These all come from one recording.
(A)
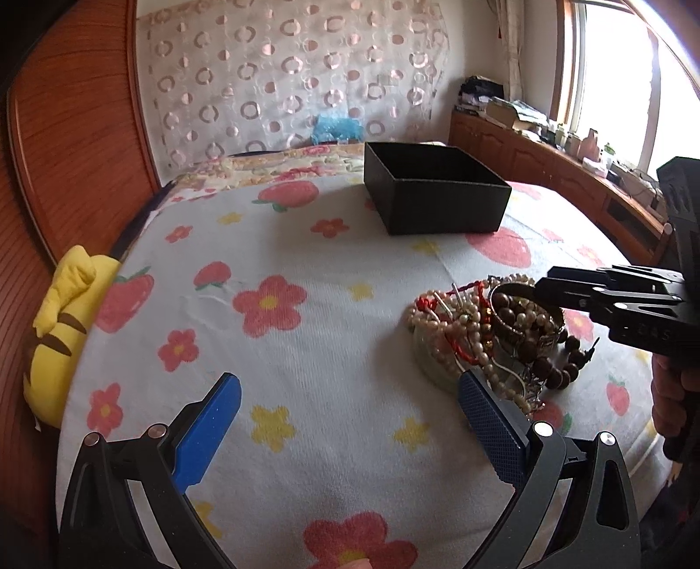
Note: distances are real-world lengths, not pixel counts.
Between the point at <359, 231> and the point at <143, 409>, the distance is 0.232 m.
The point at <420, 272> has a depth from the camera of 0.211 m.
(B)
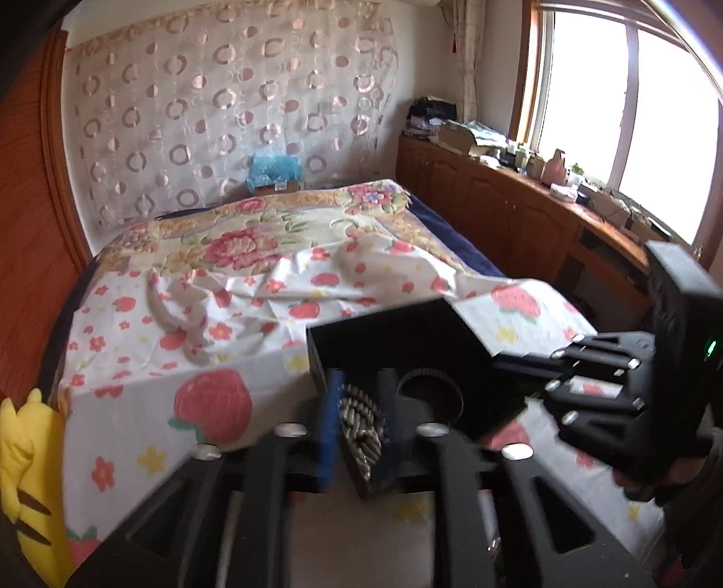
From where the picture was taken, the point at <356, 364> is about 0.241 m away.
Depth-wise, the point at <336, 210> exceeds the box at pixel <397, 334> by 0.901 m.
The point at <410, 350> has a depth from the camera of 0.258 m.
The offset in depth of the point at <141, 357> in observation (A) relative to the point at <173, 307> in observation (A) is -0.034 m.
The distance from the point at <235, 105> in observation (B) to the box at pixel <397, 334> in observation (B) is 1.852 m.
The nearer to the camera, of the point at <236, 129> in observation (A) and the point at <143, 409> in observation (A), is the point at <143, 409> in observation (A).
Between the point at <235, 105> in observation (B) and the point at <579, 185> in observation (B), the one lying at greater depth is the point at <235, 105> in observation (B).
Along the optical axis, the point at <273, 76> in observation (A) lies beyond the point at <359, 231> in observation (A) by 1.118 m.
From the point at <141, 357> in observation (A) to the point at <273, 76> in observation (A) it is 2.052 m.
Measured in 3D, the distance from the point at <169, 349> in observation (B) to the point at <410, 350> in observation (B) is 0.569 m.
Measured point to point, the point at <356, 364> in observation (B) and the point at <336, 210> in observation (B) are 1.028 m apart.
